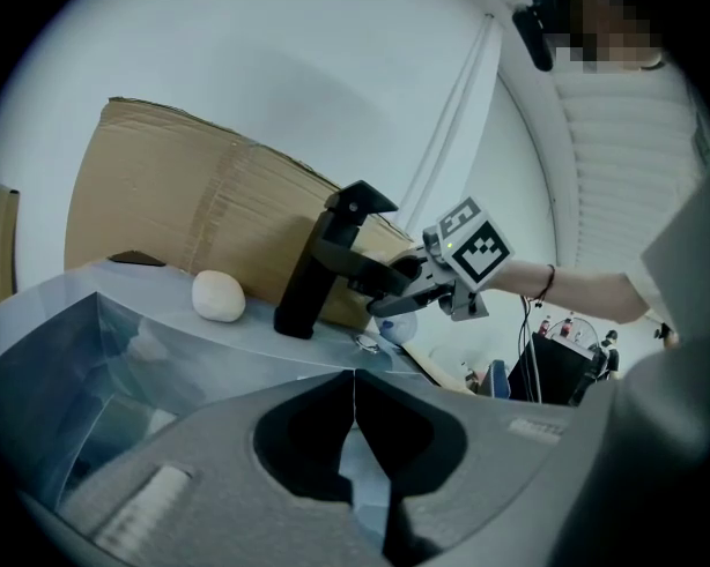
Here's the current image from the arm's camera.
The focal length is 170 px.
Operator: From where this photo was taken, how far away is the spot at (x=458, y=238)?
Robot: 15 cm.
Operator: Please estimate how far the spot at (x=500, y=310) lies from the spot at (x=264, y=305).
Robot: 160 cm.
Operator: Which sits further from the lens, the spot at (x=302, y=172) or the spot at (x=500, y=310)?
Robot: The spot at (x=500, y=310).
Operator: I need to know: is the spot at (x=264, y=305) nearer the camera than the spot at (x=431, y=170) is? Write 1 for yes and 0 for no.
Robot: 1
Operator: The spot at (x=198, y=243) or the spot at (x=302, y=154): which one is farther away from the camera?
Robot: The spot at (x=302, y=154).
